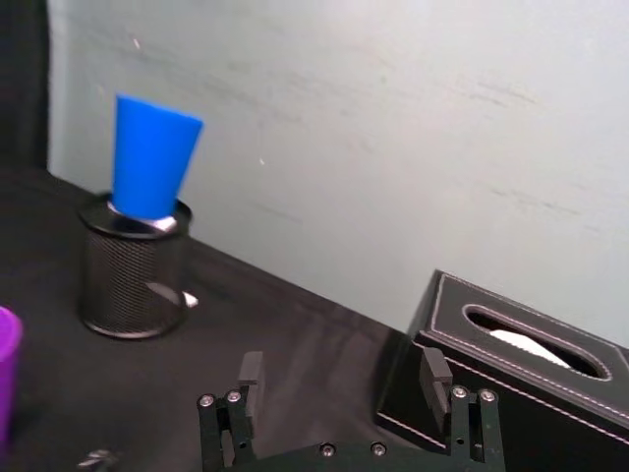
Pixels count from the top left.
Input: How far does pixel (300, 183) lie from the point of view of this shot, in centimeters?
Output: About 74.0 centimeters.
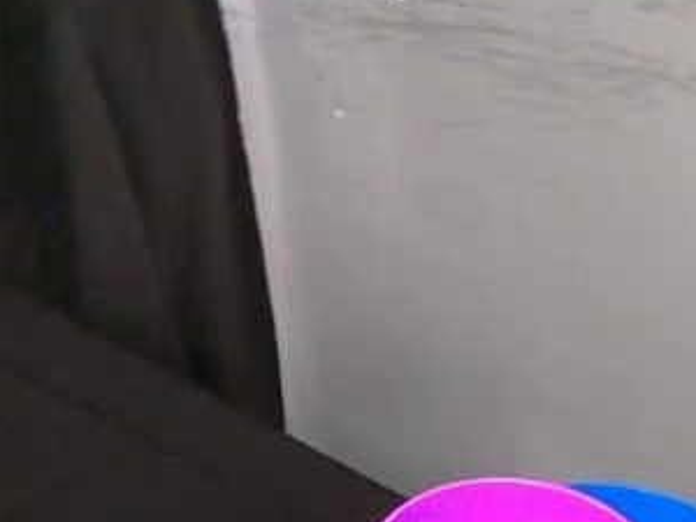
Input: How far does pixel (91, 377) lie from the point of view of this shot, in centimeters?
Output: About 63.2 centimeters.
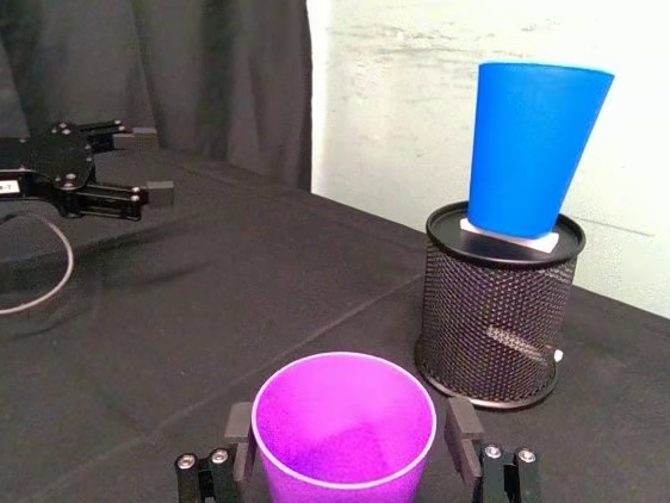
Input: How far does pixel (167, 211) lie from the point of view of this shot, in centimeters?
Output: About 55.7 centimeters.
